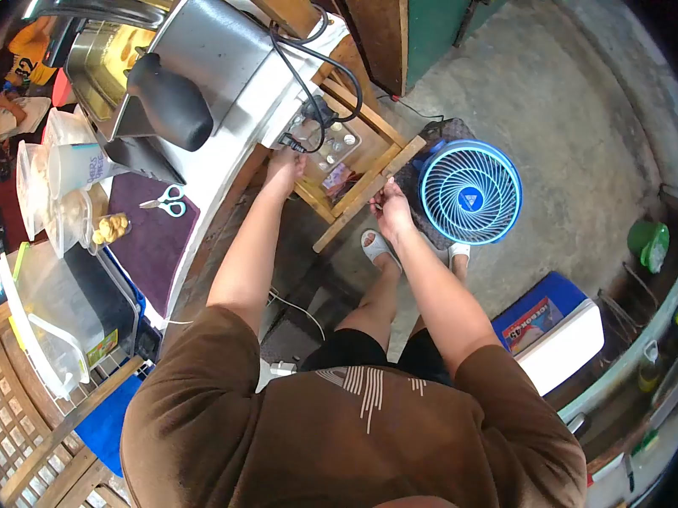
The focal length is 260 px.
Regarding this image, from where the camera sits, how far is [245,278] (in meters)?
0.364

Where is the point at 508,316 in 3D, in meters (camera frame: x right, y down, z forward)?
(0.930, 0.326, 1.177)

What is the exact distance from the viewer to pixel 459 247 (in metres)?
1.073

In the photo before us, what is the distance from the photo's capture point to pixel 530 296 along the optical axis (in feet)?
3.995

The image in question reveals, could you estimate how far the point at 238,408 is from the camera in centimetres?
17.6

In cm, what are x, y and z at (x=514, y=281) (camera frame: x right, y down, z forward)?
(93.1, 13.4, 114.5)

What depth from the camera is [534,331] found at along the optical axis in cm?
88.7

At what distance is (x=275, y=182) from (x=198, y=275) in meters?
0.279

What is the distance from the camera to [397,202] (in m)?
0.455

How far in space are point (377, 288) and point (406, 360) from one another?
1.297 feet

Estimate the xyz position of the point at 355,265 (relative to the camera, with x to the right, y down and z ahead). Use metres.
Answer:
(0.077, 0.055, 1.210)

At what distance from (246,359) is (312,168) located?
45.1cm

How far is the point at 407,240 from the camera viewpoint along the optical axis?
0.425 m

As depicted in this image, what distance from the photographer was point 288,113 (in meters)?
0.304

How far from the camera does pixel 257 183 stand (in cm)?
45.3

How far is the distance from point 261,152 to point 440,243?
1.719 feet

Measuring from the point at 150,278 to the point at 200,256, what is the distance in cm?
12.7
